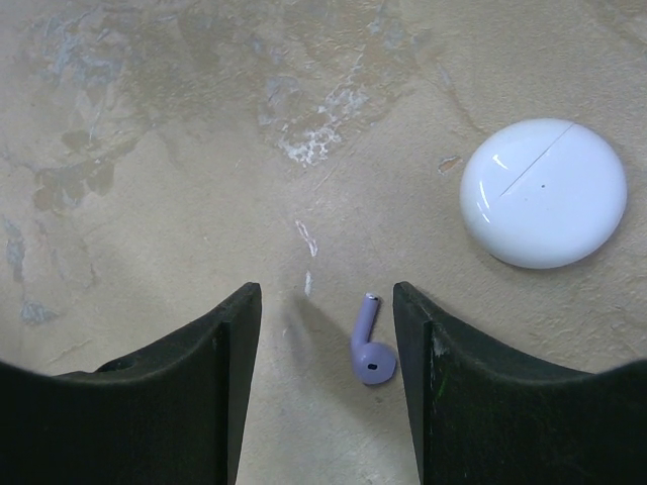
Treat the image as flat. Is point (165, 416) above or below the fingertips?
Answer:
Below
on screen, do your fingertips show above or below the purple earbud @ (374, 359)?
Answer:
Above
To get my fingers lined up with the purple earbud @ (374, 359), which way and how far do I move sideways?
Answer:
Right by 1.7 cm
